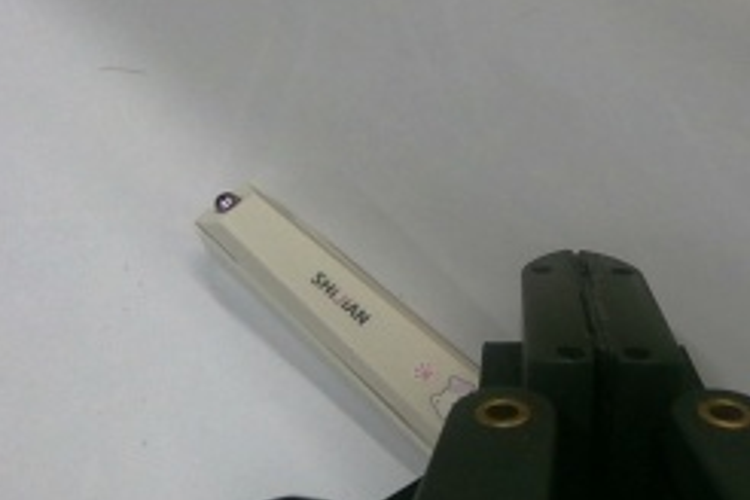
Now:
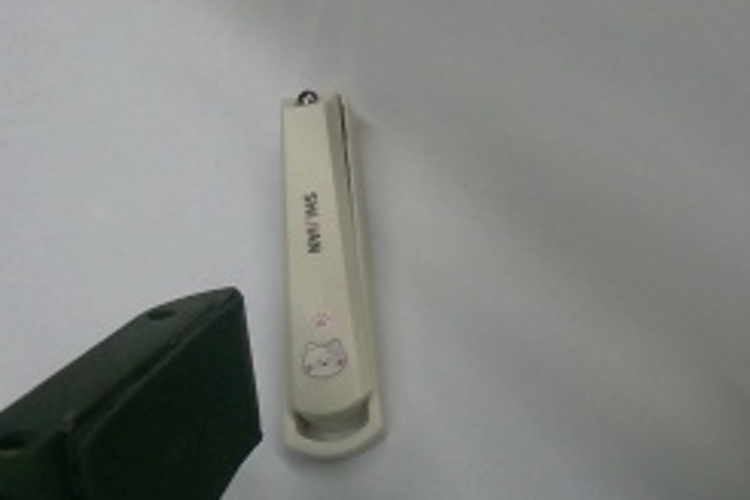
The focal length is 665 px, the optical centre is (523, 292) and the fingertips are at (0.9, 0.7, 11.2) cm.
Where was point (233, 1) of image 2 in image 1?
[157, 77]
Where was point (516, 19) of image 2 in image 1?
[465, 96]
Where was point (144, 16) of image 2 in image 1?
[58, 95]
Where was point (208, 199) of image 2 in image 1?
[114, 310]
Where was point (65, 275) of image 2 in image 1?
out of view
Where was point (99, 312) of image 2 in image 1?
out of view
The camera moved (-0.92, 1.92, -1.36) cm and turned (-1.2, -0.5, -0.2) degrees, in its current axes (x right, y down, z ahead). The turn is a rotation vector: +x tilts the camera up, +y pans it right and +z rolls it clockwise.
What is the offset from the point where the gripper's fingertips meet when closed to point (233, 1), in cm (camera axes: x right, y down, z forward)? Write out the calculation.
Same point in image 1: (157, 77)
Lens distortion: small
Without the rotation = (157, 77) rotated by (1.2, 0.5, 0.2) degrees = (163, 61)
Disparity in x = 163 - 233 = -70 px
Pixels from centre = 163 - 523 = -360 px
Depth = (focal length · move right - pixels from centre · move ahead) / disparity = (665 · (-0.92) - (-360) · (-1.36)) / (-70) = (-611.8 - 489.6) / (-70) = -1101.4 / (-70) = 15.7 cm
Right of the camera = (x - centre x) · depth / focal length = (233 - 523) · 15.7 / 665 = -6.8 cm
Down from the camera = (y - centre y) · depth / focal length = (1 - 292) · 15.7 / 665 = -6.9 cm
Offset = (right, down, depth) - fingertips = (-6.8, -6.9, 15.7) - (0.9, 0.7, 11.2) = (-7.7, -7.6, 4.5) cm
If I closed now, would that point be between the fingertips? no
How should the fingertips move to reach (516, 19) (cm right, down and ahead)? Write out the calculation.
Same point in image 1: (465, 96)
Lens distortion: small
Without the rotation = (465, 96) rotated by (1.2, 0.5, 0.2) degrees = (471, 81)
Disparity in y = 81 - 19 = 62 px
Pixels from centre = 81 - 292 = -211 px
Depth = (focal length · move down - pixels from centre · move ahead) / disparity = (665 · 1.92 - (-211) · (-1.36)) / 62 = (1276.8 - 286.96) / 62 = 989.84 / 62 = 16.0 cm
Right of the camera = (x - centre x) · depth / focal length = (516 - 523) · 16.0 / 665 = -0.2 cm
Down from the camera = (y - centre y) · depth / focal length = (19 - 292) · 16.0 / 665 = -6.6 cm
Offset = (right, down, depth) - fingertips = (-0.2, -6.6, 16.0) - (0.9, 0.7, 11.2) = (-1.1, -7.3, 4.8) cm
If I closed now, would that point be between the fingertips? no
